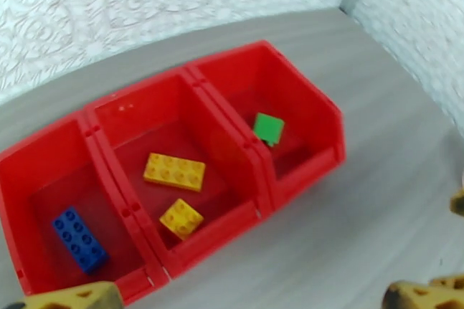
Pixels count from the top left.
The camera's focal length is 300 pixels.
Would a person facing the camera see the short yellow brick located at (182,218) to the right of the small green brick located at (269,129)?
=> Yes
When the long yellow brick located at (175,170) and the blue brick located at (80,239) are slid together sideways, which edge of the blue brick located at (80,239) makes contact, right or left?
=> Right
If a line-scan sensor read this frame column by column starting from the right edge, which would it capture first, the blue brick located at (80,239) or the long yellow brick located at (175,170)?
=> The long yellow brick
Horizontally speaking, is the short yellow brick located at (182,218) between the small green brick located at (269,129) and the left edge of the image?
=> Yes
